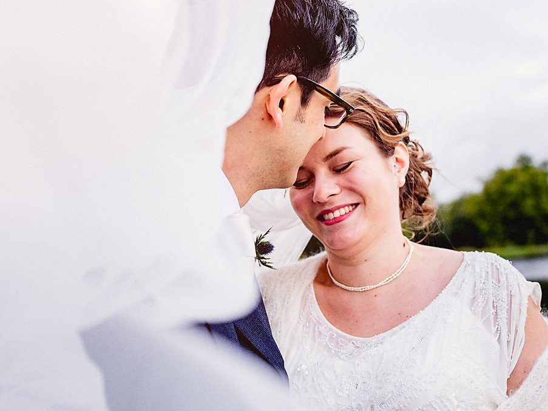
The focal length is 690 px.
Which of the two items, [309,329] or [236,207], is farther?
[309,329]

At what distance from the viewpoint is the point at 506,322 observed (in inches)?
91.9

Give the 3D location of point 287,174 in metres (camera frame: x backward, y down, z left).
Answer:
(-1.88, -0.08, -0.04)

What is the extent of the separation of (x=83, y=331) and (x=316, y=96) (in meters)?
1.13

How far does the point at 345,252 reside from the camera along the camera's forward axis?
2630 mm

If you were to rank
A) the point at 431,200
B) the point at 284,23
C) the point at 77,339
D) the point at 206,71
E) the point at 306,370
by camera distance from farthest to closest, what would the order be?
the point at 431,200
the point at 306,370
the point at 284,23
the point at 206,71
the point at 77,339

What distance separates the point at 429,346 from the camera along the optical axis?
234 cm

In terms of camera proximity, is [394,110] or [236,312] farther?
[394,110]

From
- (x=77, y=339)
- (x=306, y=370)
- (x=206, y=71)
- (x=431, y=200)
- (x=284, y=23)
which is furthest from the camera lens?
(x=431, y=200)

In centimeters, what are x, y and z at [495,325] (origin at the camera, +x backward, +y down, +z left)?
(-235, 41, -76)

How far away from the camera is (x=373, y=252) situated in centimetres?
265

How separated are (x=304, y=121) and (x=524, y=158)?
75412 millimetres

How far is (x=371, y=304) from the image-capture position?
261 centimetres

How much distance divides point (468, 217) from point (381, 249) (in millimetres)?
62581

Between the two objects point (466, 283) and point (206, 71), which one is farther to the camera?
point (466, 283)

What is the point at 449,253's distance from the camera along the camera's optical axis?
2.69 m

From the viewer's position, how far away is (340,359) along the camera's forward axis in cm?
246

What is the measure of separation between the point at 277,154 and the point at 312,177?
81 cm

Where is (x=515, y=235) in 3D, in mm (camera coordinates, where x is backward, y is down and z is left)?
(-64672, 2795, -22733)

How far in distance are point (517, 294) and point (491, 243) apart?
2496 inches

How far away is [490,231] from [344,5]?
63414mm

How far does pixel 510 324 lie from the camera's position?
7.67 feet

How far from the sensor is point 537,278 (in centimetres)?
3313
